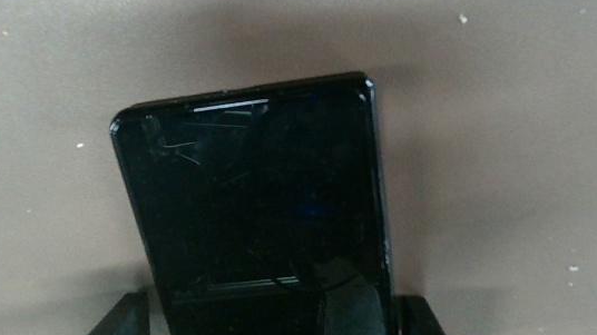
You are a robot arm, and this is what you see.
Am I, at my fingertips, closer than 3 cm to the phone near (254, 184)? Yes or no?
no
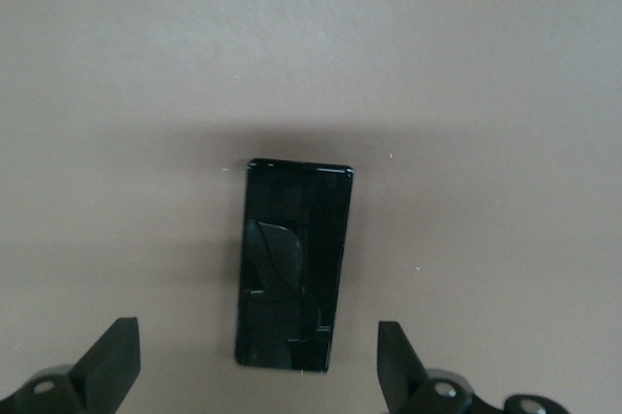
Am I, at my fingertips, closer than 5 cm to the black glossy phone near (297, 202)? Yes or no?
no
